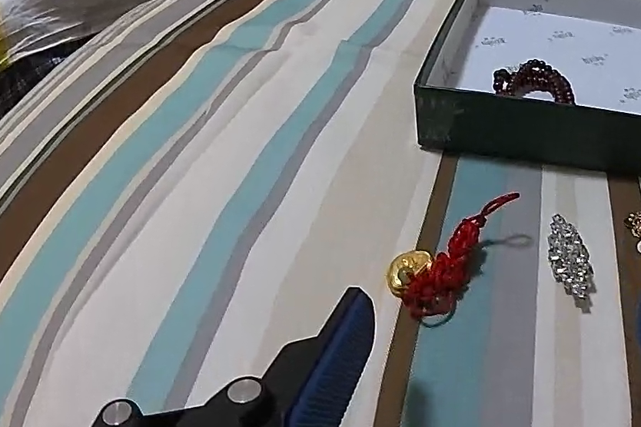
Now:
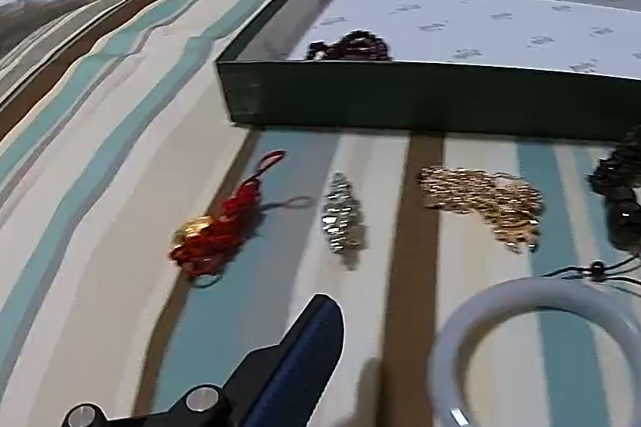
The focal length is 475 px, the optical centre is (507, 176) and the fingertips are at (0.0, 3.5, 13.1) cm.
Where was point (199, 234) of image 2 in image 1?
[427, 272]
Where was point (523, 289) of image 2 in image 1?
out of view
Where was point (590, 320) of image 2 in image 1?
out of view
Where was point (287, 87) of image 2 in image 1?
[486, 117]
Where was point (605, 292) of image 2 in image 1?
out of view
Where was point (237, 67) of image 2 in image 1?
[437, 93]
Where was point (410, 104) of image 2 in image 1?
[602, 146]
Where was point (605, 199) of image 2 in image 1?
out of view
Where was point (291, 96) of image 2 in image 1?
[489, 127]
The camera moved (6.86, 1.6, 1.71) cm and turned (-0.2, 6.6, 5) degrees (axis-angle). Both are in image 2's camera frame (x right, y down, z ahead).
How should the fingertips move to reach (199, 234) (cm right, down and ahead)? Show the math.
Match in image 1: (427, 272)
Lens distortion: too large to triangulate
Depth ≈ 14.5 cm
Right of the camera ≈ -11.2 cm
Down from the camera ≈ 2.1 cm
Offset = (right, down, depth) - fingertips = (-11.2, 2.1, 14.5) - (0.0, 3.5, 13.1) = (-11.2, -1.4, 1.4) cm
Would the fingertips close on that exact spot? no
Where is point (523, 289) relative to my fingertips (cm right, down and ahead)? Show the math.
Match in image 1: out of view, so can't triangulate
Depth ≈ 15.2 cm
Right of the camera = (x - centre x) × depth / focal length = (523 - 507) × 15.2 / 475 = 0.5 cm
Down from the camera = (y - centre y) × depth / focal length = (289 - 176) × 15.2 / 475 = 3.6 cm
Offset = (right, down, depth) - fingertips = (0.5, 3.6, 15.2) - (0.0, 3.5, 13.1) = (0.5, 0.1, 2.1) cm
Would the fingertips close on that exact spot? no
